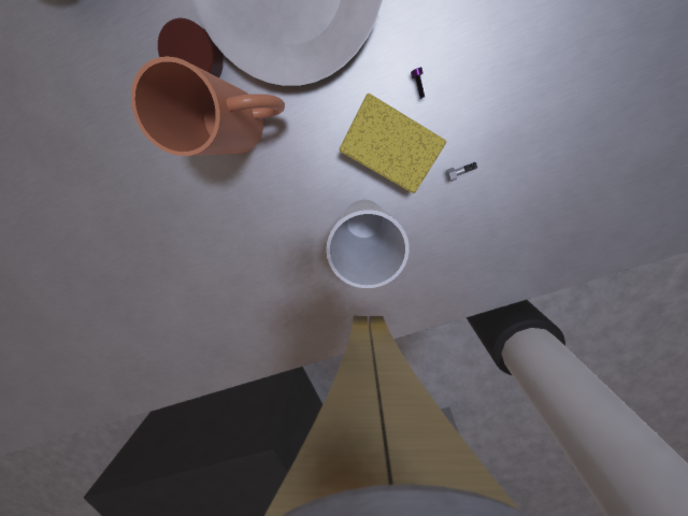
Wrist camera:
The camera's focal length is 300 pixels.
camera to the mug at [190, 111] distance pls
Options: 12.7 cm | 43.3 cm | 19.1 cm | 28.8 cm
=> 28.8 cm
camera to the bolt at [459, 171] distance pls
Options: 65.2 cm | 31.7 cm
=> 31.7 cm
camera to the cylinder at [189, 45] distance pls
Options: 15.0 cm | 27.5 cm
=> 27.5 cm
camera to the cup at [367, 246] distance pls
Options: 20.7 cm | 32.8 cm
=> 32.8 cm
